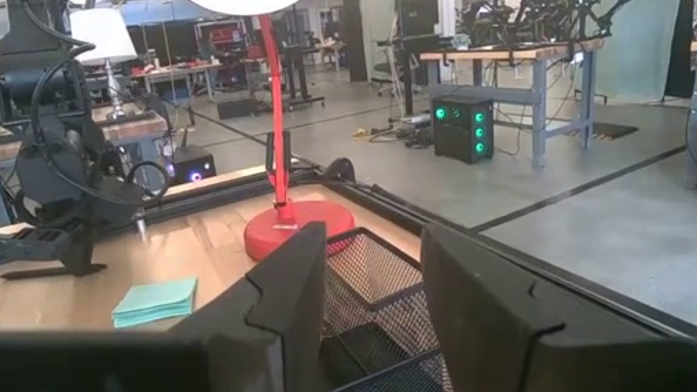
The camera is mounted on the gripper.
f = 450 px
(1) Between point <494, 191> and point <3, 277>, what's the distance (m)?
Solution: 2.69
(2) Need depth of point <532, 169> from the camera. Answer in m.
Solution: 3.16
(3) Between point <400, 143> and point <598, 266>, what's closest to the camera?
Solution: point <598, 266>
